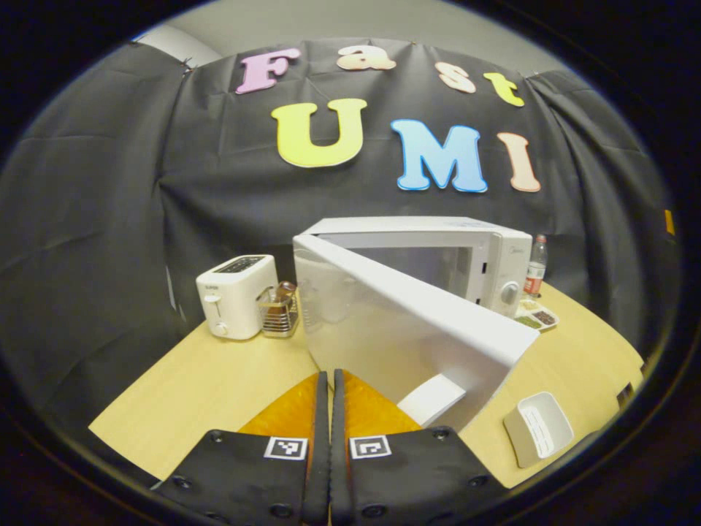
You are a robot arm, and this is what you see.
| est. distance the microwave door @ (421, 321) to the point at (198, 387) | 43.8 cm |
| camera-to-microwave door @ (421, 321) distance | 13.3 cm |
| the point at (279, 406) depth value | 9.4 cm |
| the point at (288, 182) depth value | 74.5 cm |
